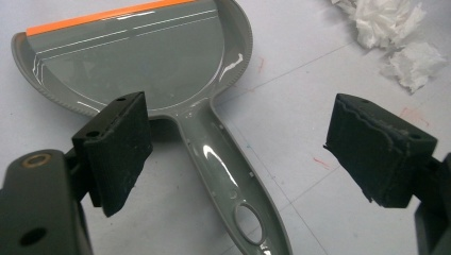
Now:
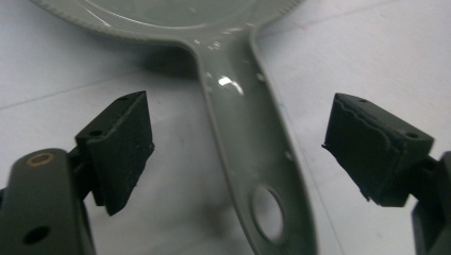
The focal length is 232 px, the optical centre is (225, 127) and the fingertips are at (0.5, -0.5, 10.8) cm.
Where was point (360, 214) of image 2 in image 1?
[334, 220]
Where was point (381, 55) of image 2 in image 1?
[314, 98]
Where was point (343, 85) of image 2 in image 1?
[291, 123]
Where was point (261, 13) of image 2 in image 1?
[214, 89]
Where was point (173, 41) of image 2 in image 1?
[161, 115]
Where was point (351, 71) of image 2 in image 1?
[295, 112]
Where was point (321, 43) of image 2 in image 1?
[268, 98]
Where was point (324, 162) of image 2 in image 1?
[294, 183]
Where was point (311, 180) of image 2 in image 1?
[286, 199]
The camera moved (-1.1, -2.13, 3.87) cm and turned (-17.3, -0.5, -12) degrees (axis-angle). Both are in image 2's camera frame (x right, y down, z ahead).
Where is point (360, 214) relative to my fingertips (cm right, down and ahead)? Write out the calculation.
Same point in image 1: (334, 220)
Lens distortion: small
With the camera's turn undone = (334, 220) rotated by (17.3, 0.5, 12) degrees = (314, 165)
Disparity in y = 165 - 214 = -49 px
Pixels from centre = 165 - 127 = 38 px
Depth = (focal length * move down - pixels from centre * move ahead) / disparity = (232 * (-2.13) - 38 * 3.87) / (-49) = (-494.16 - 147.06) / (-49) = -641.22 / (-49) = 13.1 cm
Right of the camera = (x - centre x) * depth / focal length = (360 - 225) * 13.1 / 232 = 7.6 cm
Down from the camera = (y - centre y) * depth / focal length = (214 - 127) * 13.1 / 232 = 4.9 cm
From the fingertips = (right, down, depth) - fingertips = (7.6, 4.9, 13.1) - (0.5, -0.5, 10.8) = (7.1, 5.4, 2.3) cm
Between the fingers? no
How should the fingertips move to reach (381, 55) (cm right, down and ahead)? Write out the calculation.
Same point in image 1: (314, 98)
Lens distortion: small
With the camera's turn undone = (314, 98) rotated by (17.3, 0.5, 12) degrees = (335, 44)
Disparity in x = 335 - 381 = -46 px
Pixels from centre = 335 - 225 = 110 px
Depth = (focal length * move right - pixels from centre * move ahead) / disparity = (232 * (-1.1) - 110 * 3.87) / (-46) = (-255.2 - 425.7) / (-46) = -680.9 / (-46) = 14.8 cm
Right of the camera ≈ 10.1 cm
Down from the camera ≈ -4.7 cm
From the fingertips = (right, down, depth) - fingertips = (10.1, -4.7, 14.8) - (0.5, -0.5, 10.8) = (9.6, -4.2, 4.0) cm
Between the fingers? no
